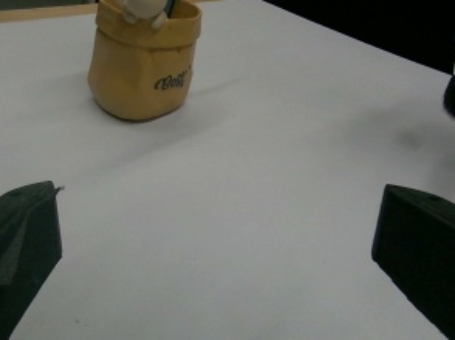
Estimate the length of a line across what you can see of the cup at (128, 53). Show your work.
True span ≈ 7.5 cm
Edge pixels: (93, 49), (193, 63)
Apparent span = sqrt((193 - 93)^2 + (63 - 49)^2) = 101 px
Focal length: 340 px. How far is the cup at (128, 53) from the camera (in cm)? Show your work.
Depth = focal length * true span / apparent span = 340 * 7.5 / 101 = 25.2 cm
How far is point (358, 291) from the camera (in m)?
0.181
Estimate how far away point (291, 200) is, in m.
0.228
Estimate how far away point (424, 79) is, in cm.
44.5
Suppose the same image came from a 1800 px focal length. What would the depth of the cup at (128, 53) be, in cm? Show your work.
Depth = focal length * true span / apparent span = 1800 * 7.5 / 101 = 133.7 cm
